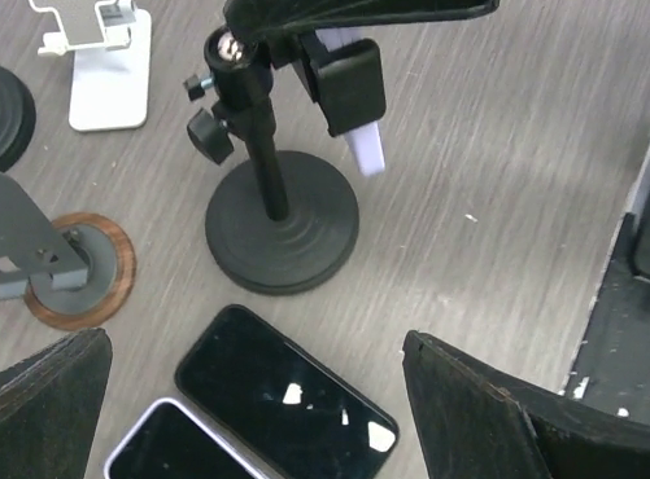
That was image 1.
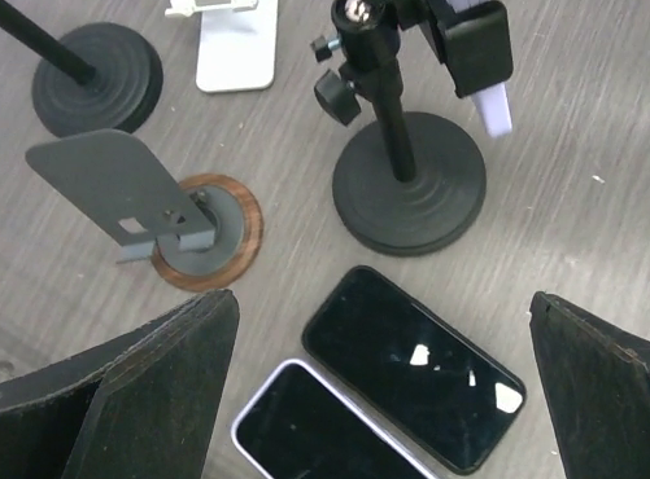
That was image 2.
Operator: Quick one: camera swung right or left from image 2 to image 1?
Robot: right
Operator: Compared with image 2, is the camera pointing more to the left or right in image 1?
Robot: right
